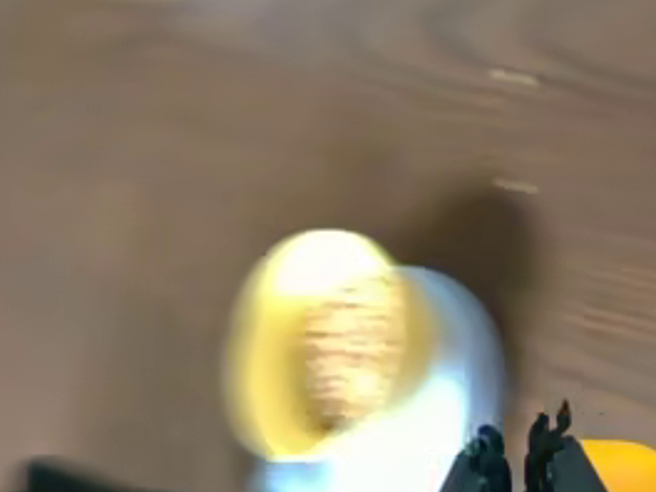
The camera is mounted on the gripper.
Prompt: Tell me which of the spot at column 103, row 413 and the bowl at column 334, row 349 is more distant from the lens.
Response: The spot at column 103, row 413

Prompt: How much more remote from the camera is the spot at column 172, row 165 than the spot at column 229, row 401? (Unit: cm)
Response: 15.3 cm

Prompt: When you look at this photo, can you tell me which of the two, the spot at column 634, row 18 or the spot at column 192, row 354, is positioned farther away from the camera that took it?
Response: The spot at column 192, row 354

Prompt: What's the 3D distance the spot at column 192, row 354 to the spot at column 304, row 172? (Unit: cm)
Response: 17.1 cm

